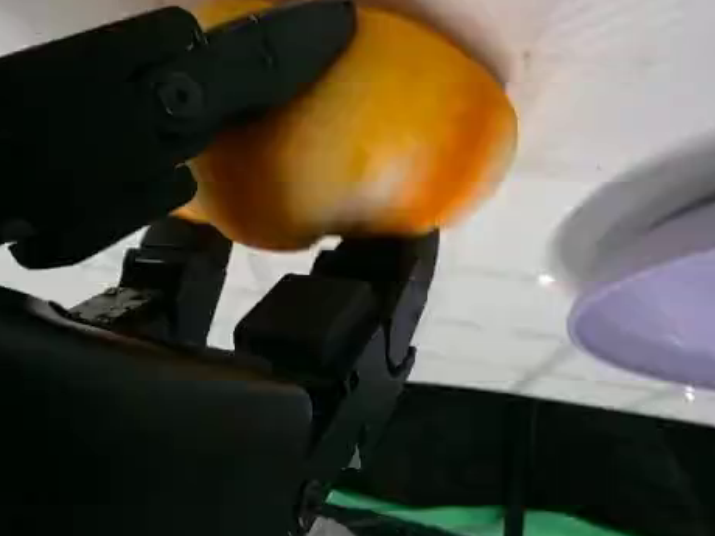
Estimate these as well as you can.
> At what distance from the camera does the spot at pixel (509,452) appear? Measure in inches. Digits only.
31.1
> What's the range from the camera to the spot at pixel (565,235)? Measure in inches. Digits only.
8.8
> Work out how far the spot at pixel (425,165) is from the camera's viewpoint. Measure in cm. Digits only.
11.6
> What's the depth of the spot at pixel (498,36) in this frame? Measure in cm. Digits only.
13.6
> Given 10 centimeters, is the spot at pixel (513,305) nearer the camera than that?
no
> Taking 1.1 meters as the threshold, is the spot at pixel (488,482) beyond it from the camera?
no
